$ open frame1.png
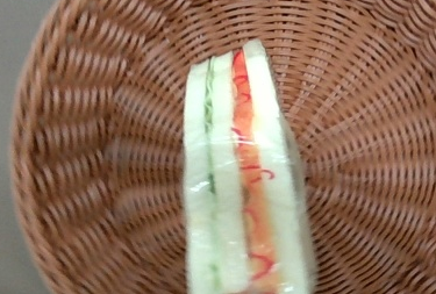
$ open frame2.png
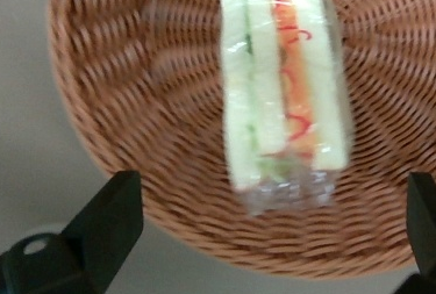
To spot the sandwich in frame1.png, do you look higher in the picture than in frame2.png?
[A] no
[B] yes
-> [A] no
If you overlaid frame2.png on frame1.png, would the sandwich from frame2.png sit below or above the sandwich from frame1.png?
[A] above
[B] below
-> [A] above
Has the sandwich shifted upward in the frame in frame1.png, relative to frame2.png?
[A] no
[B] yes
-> [A] no
